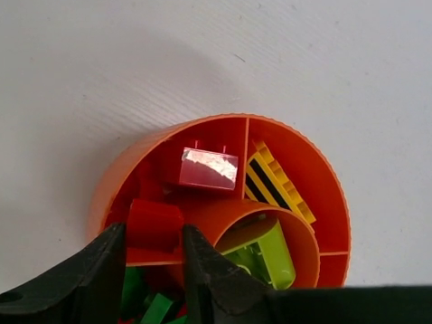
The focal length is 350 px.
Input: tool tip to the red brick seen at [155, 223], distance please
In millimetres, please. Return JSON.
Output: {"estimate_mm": 4}
